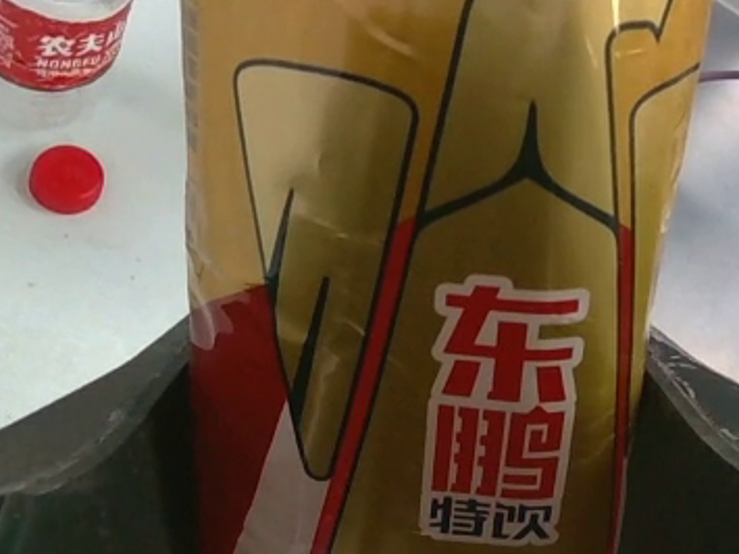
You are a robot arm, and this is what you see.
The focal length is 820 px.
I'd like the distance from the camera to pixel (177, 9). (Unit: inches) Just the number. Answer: 18.2
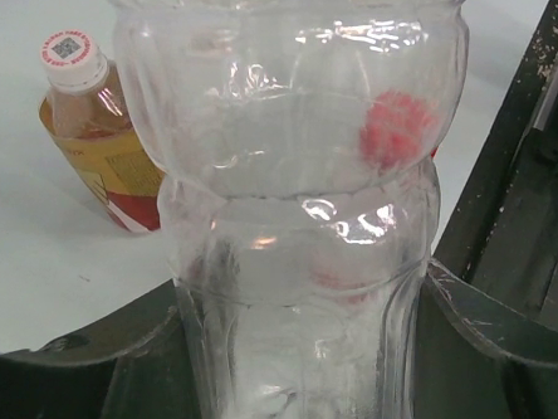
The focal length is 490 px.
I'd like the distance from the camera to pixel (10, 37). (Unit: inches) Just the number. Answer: 19.9
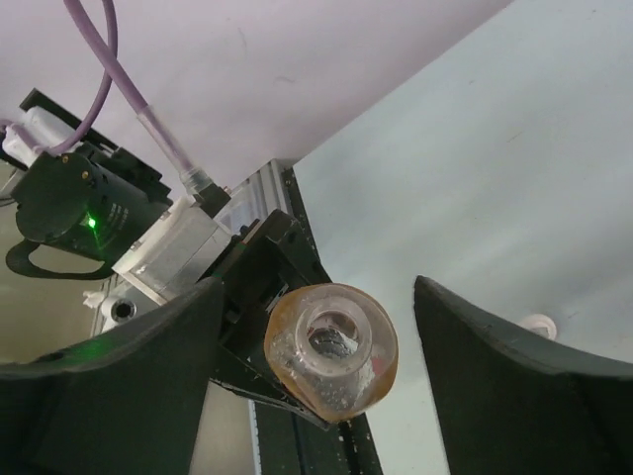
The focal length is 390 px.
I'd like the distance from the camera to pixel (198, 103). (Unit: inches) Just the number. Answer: 26.8
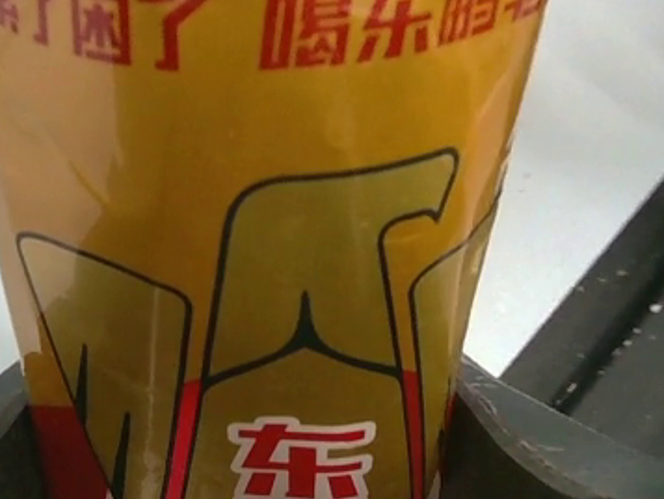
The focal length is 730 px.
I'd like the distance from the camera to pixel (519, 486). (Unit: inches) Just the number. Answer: 3.4
